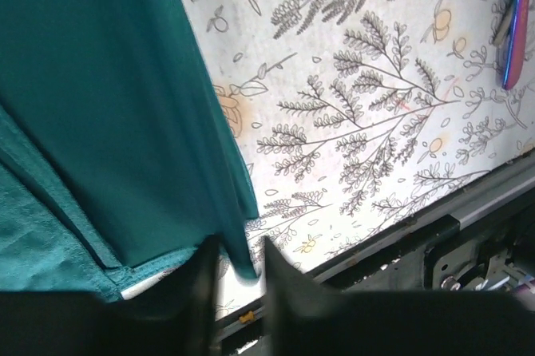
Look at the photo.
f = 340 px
Work out how far left or right the teal cloth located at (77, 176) is from the claw.
[A] left by 61 mm
[B] right by 61 mm
Answer:
A
How far does the hand have to reach forward to get level with the teal cloth?
Answer:
6 mm
